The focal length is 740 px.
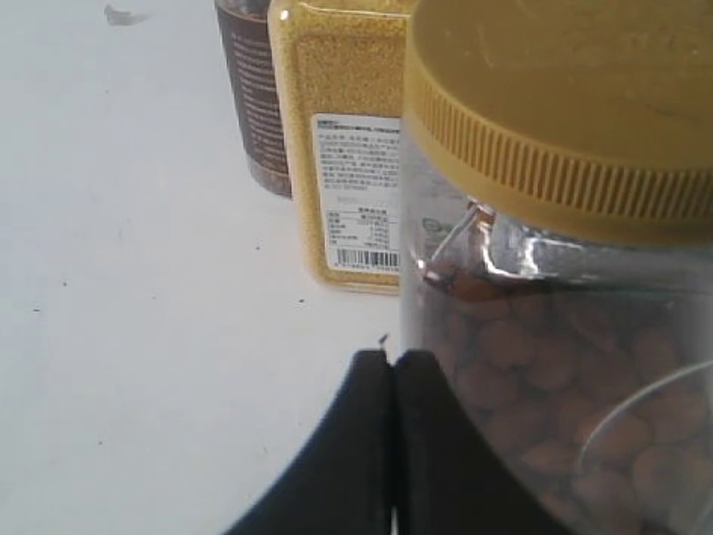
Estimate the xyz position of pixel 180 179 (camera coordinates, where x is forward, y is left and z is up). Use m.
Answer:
(0.372, 0.088, 0.044)

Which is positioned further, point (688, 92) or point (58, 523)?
point (58, 523)

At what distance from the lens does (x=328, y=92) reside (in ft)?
0.771

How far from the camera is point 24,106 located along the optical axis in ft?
1.391

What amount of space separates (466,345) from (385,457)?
8.5cm

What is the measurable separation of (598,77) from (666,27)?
2.5 centimetres

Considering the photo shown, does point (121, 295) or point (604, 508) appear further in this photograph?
point (121, 295)

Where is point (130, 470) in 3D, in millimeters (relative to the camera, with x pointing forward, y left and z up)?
(262, 76, -68)

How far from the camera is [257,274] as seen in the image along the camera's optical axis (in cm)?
32.3

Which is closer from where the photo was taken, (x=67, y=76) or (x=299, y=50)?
(x=299, y=50)

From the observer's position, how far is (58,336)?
30.5 centimetres

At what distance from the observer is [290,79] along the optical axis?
9.21 inches

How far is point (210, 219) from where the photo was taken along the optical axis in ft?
1.146

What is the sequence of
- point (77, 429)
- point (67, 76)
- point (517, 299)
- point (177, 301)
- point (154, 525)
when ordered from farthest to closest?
point (67, 76) → point (177, 301) → point (77, 429) → point (154, 525) → point (517, 299)

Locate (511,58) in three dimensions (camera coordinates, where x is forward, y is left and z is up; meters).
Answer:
(0.143, -0.031, 0.041)

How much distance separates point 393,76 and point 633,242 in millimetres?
114

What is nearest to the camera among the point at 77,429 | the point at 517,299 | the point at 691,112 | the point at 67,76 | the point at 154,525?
the point at 691,112

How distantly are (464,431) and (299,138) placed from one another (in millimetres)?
175

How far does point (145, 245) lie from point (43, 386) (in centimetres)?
7.7

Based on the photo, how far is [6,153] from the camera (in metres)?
0.393

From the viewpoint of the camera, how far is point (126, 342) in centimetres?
30.1

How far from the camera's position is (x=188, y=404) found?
27.9 cm
